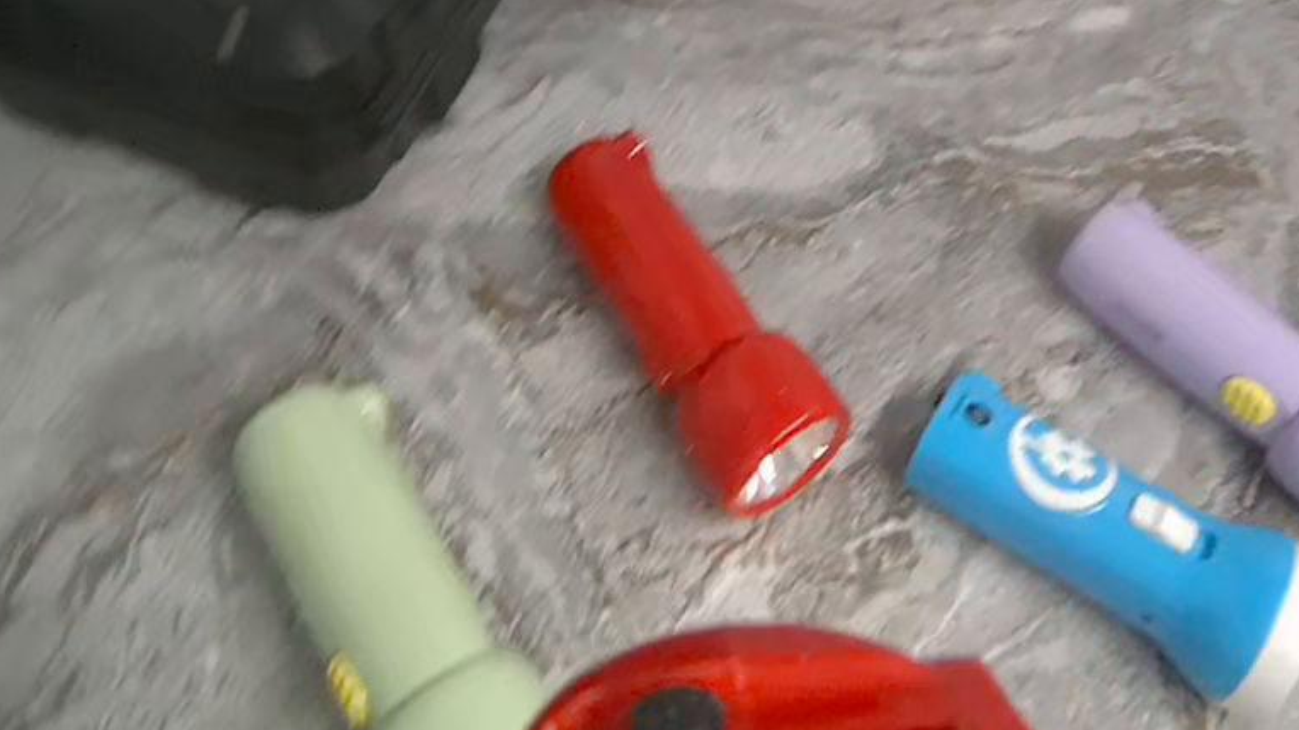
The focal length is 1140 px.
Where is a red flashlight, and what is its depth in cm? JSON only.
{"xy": [765, 424], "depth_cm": 31.3}
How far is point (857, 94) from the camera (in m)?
0.447
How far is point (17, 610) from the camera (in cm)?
28.8
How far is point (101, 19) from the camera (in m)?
0.312
